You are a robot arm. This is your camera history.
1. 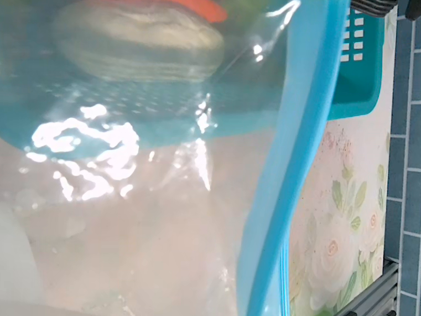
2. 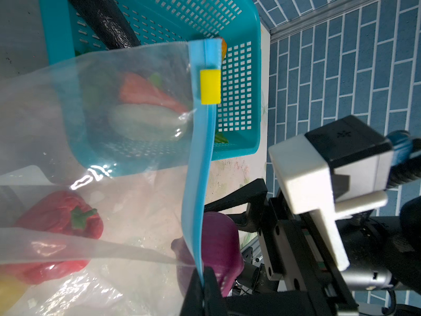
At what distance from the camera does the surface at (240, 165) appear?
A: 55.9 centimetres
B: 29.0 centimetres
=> A: 55.9 centimetres
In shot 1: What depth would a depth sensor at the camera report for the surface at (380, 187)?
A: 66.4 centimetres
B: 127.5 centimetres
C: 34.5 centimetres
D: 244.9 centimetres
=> A: 66.4 centimetres
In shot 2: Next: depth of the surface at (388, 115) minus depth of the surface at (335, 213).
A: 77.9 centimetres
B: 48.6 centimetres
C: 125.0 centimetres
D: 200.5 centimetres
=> B: 48.6 centimetres
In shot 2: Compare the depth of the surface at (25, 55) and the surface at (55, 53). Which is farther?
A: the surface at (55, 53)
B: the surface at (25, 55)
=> B: the surface at (25, 55)
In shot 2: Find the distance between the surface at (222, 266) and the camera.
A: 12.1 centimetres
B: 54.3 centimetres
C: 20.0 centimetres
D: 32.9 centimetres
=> A: 12.1 centimetres
